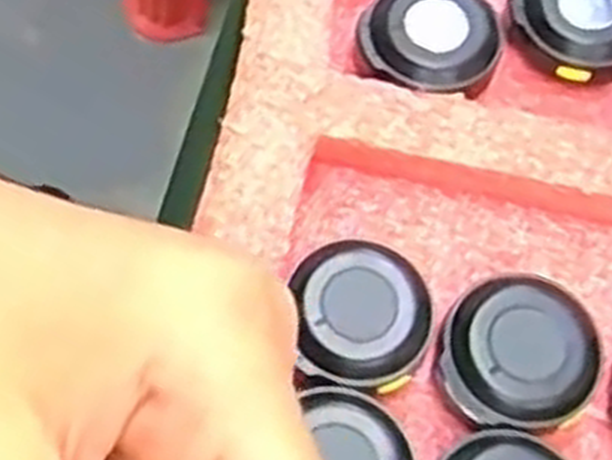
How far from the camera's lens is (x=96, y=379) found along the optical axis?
14.0cm

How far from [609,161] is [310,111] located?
0.202 feet

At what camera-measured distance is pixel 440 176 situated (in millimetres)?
238

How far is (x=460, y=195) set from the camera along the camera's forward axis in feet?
0.790

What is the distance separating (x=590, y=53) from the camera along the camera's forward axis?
24.8cm

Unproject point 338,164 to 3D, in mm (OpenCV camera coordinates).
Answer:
(7, -14, 241)

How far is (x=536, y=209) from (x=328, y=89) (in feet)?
0.163

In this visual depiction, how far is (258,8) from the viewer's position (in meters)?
0.246

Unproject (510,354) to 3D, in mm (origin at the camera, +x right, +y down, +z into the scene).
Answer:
(37, 23, 215)

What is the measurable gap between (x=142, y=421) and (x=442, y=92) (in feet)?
0.409

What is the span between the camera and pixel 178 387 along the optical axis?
13.7 cm

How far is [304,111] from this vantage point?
0.235 metres

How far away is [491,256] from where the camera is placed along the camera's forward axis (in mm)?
237

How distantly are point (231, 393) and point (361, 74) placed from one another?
0.387 feet

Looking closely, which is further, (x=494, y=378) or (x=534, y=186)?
(x=534, y=186)

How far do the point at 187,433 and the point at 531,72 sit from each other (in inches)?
5.76

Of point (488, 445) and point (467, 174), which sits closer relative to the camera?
point (488, 445)

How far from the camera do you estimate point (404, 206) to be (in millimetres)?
240

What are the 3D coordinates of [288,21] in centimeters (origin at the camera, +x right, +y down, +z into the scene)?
(-0.4, -4.6, 24.5)

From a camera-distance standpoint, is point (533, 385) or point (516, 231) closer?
point (533, 385)

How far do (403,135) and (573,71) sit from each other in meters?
0.044
